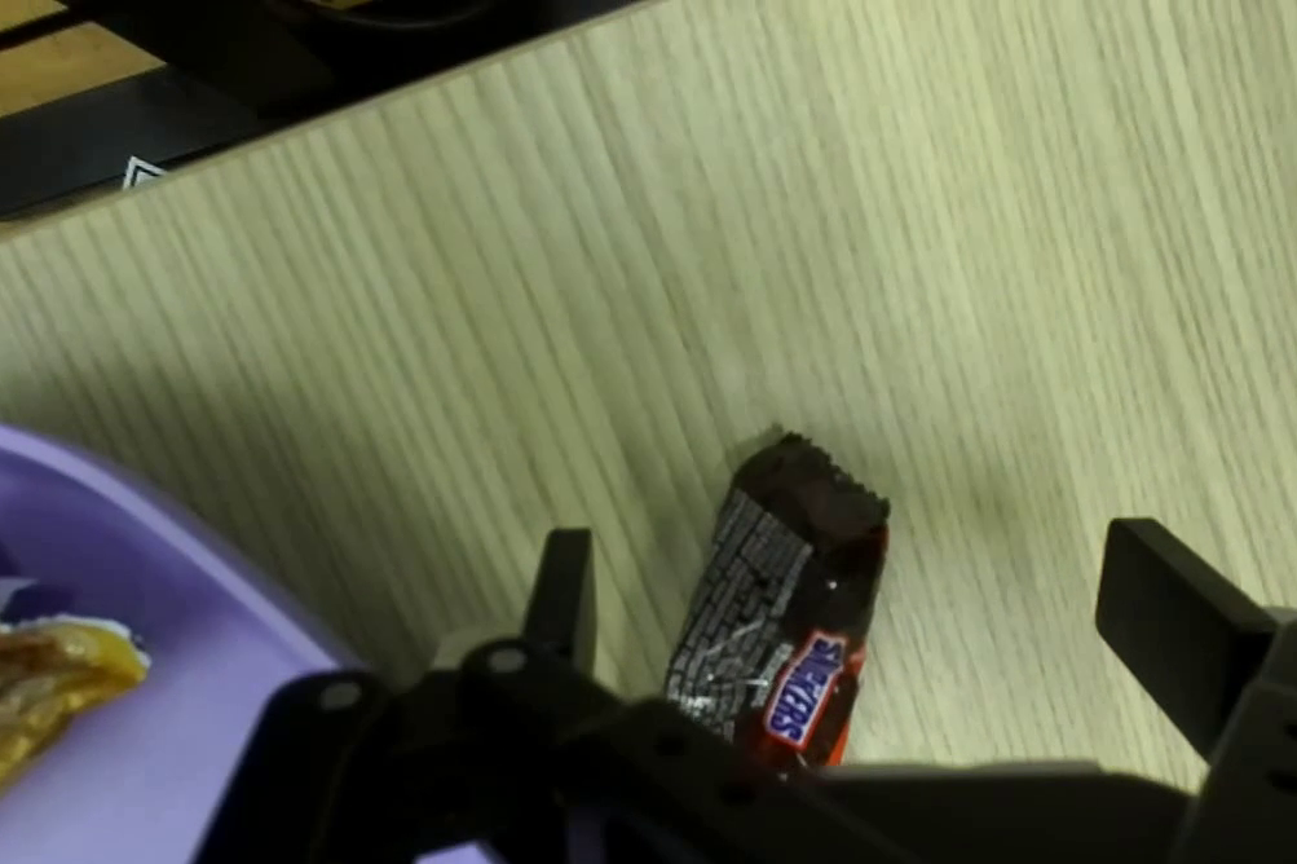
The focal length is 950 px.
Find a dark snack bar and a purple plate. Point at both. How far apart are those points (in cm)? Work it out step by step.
Dark snack bar: at (768, 657), depth ≈ 16.5 cm
Purple plate: at (73, 855), depth ≈ 18.4 cm
Difference across the image ≈ 13.9 cm
Depth difference = 18.4 - 16.5 = 1.9 cm
Total distance = sqrt(difference across the image^2 + depth difference^2) = sqrt(13.9^2 + 1.9^2) = 14.0 cm
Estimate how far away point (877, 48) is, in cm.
17.2
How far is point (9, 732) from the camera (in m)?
0.162
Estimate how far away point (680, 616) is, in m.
0.187
